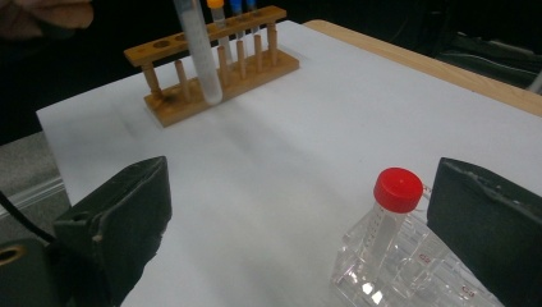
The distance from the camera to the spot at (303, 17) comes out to 142.2 cm.
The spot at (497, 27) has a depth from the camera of 173.6 cm.
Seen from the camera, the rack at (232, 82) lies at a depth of 41.4 cm.
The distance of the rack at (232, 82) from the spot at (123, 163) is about 18.7 cm.
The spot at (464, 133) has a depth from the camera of 33.6 cm.
